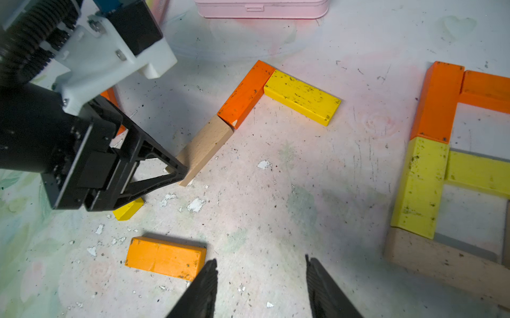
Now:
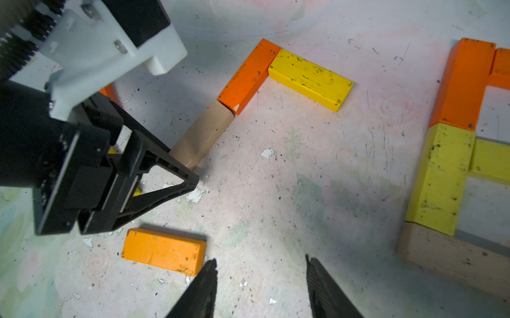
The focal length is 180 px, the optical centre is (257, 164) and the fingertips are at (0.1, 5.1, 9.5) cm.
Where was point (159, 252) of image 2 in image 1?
[162, 259]
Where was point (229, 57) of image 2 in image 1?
[228, 76]
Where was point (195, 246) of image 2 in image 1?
[196, 253]
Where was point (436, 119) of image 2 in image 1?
[415, 133]
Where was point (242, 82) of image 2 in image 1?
[239, 100]
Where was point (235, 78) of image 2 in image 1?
[233, 96]
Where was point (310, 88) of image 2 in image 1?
[302, 105]
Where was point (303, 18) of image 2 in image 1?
[295, 42]
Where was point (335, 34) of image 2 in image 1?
[324, 56]
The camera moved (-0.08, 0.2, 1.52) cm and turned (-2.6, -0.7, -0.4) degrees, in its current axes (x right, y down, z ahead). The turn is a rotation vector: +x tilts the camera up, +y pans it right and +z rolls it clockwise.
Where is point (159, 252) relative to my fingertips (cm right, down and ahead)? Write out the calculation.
Match in image 1: (162, 259)
Lens distortion: small
Without the rotation = (162, 259) rotated by (2.6, 0.7, 0.4) degrees = (166, 248)
Shift in x = 166 - 159 = 7 px, too small to triangulate
Depth ≈ 18.5 cm
Right of the camera ≈ -10.1 cm
Down from the camera ≈ 8.4 cm
Offset = (right, down, depth) - fingertips = (-10.1, 8.4, 18.5) - (0.1, 5.1, 9.5) = (-10.2, 3.3, 9.0) cm
Between the fingers? no
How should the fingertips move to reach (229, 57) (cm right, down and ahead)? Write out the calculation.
Match in image 1: (228, 76)
Lens distortion: small
Without the rotation = (228, 76) rotated by (2.6, 0.7, 0.4) degrees = (230, 66)
Shift in y = 66 - 57 = 9 px, too small to triangulate
Depth ≈ 23.7 cm
Right of the camera ≈ -3.6 cm
Down from the camera ≈ -13.3 cm
Offset = (right, down, depth) - fingertips = (-3.6, -13.3, 23.7) - (0.1, 5.1, 9.5) = (-3.7, -18.4, 14.2) cm
Between the fingers? no
